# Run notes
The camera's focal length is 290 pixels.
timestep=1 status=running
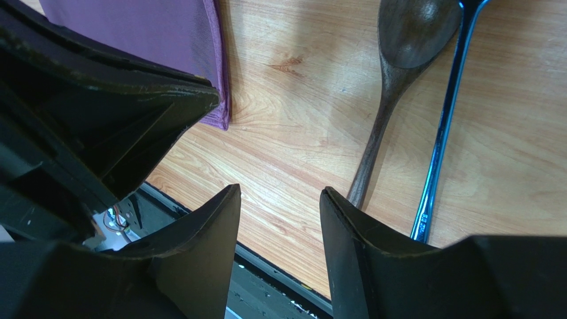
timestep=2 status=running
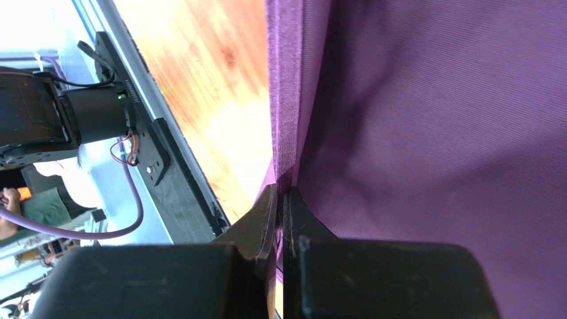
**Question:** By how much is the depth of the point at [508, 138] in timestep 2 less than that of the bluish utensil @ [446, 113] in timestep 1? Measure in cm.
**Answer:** 3 centimeters

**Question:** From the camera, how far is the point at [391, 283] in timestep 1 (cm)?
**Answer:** 5 centimeters

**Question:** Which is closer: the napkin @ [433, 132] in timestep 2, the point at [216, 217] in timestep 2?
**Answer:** the napkin @ [433, 132] in timestep 2

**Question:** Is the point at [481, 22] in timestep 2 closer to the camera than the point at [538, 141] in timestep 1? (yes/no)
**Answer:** yes

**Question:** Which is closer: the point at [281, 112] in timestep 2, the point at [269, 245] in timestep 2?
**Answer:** the point at [269, 245] in timestep 2

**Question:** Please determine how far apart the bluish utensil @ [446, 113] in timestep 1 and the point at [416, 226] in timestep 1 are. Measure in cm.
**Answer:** 7 centimeters

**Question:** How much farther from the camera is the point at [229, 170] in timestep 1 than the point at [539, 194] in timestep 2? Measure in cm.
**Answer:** 16 centimeters

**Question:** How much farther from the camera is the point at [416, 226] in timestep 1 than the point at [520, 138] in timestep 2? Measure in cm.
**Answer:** 7 centimeters

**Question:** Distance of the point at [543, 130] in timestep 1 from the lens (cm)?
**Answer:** 12 centimeters

